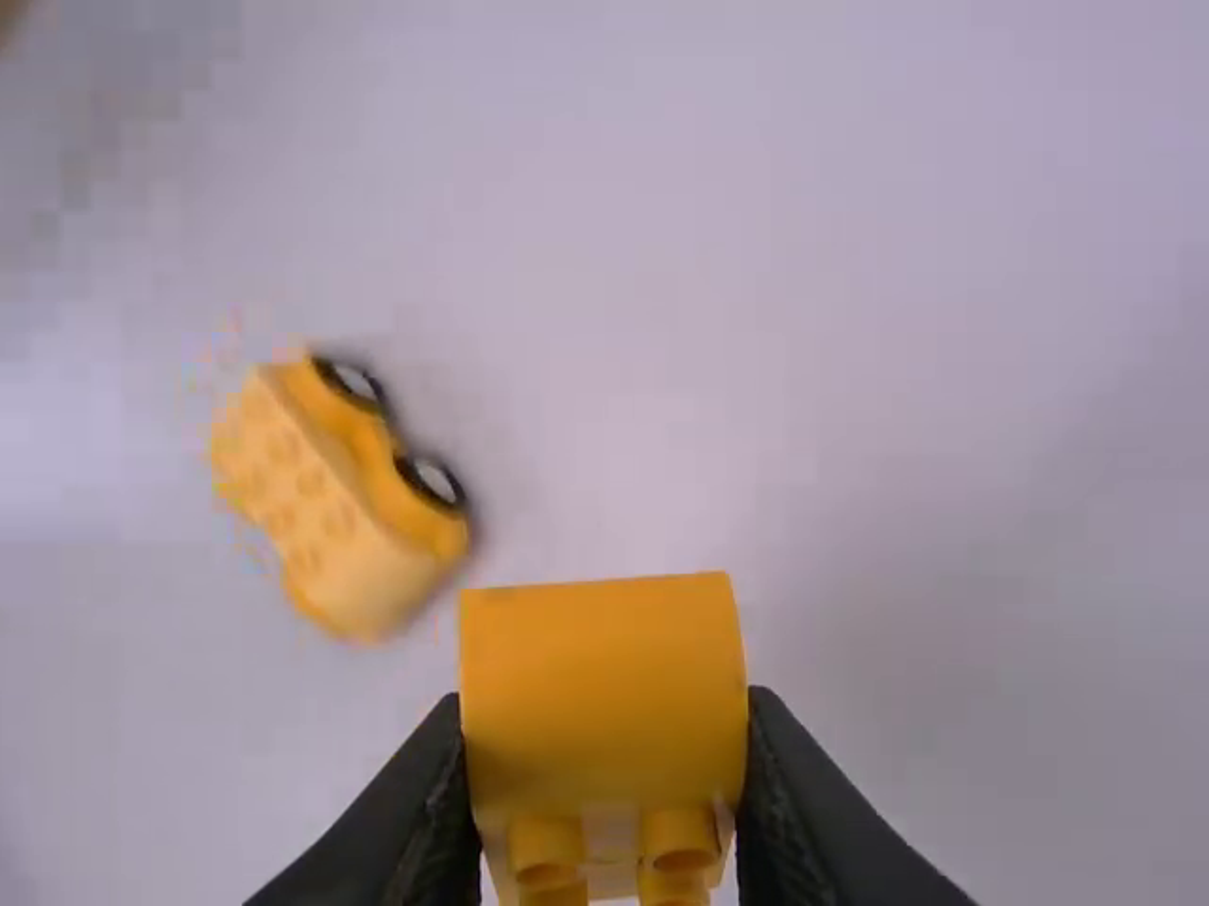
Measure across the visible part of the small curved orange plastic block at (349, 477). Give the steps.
Actual span ~ 4.8 cm
Opposite edges: (272, 541), (395, 440)
Span in the image = sqrt((395 - 272)**2 + (541 - 440)**2) = 159 px
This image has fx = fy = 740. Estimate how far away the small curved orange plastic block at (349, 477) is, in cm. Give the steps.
Distance from the camera = focal length * actual span / span in the image = 740 * 4.8 / 159 = 22.3 cm
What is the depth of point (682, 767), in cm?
8.0
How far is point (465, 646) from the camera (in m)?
0.083
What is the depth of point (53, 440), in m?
0.335
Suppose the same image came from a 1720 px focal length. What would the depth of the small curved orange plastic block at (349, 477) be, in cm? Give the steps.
Distance from the camera = focal length * actual span / span in the image = 1720 * 4.8 / 159 = 51.9 cm
